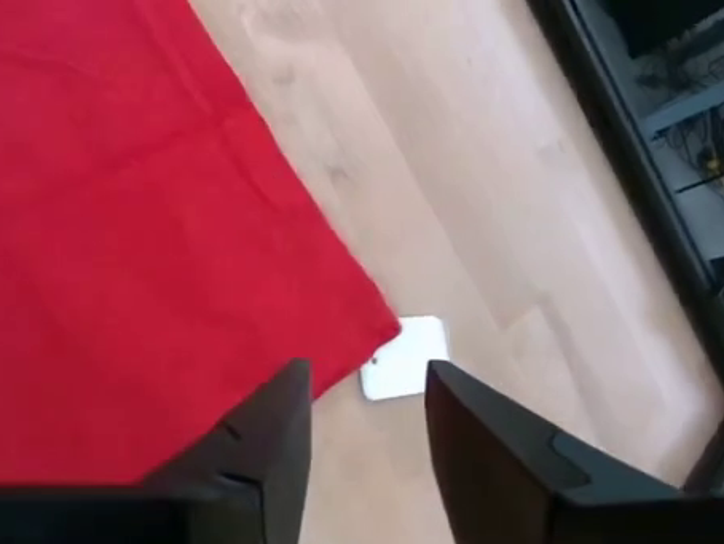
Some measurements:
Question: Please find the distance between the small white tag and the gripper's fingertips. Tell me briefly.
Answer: The straight-line distance between the gripper tips and the small white tag is 13.6 centimeters.

